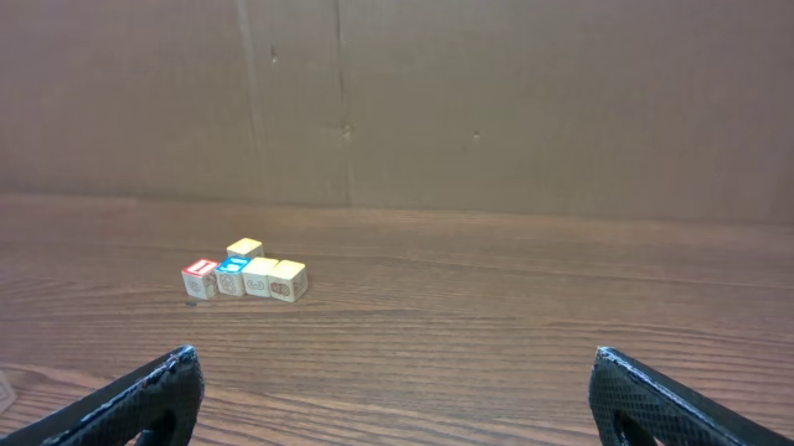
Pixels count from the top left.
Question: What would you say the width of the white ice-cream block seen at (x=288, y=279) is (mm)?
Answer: roughly 39 millimetres

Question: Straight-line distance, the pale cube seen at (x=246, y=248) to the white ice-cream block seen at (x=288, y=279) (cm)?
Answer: roughly 9 centimetres

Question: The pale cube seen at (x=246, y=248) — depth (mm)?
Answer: roughly 472 millimetres

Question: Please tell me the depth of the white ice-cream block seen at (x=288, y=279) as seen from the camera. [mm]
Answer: roughly 414 millimetres

